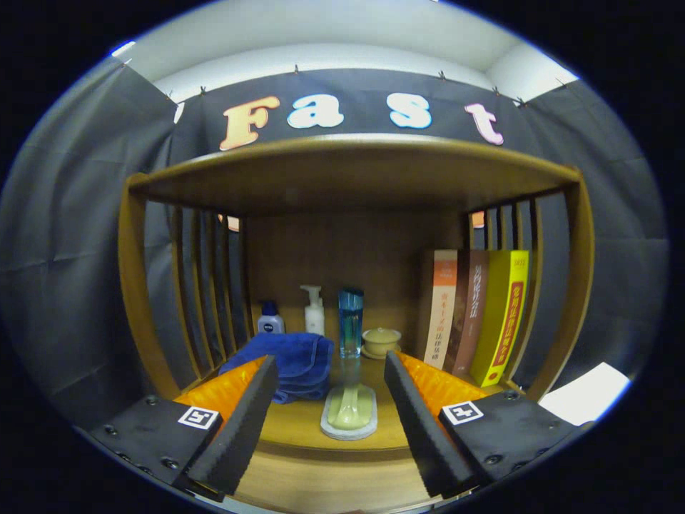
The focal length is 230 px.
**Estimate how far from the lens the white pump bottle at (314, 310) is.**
Around 0.518 m.

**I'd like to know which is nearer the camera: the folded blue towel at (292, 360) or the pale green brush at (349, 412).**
The pale green brush is closer to the camera.

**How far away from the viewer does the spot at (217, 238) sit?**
The depth is 0.446 m.

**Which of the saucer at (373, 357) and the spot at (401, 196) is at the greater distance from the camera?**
The saucer at (373, 357) is farther.

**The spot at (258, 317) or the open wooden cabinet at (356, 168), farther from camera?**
The spot at (258, 317), I'd say.

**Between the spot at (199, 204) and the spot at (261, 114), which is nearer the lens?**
The nearer one is the spot at (199, 204).

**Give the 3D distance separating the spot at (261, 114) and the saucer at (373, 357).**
That's roughly 1.138 m.

